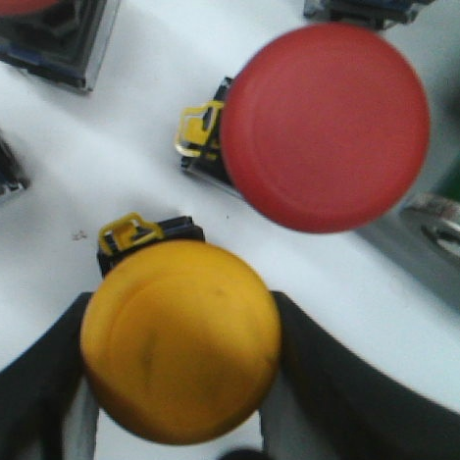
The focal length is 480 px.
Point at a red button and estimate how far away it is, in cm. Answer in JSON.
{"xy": [326, 123], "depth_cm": 8.7}
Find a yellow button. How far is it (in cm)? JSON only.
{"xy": [181, 331], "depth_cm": 9.1}
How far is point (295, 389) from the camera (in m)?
0.091
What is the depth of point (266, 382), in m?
0.093
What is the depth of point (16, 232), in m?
0.158
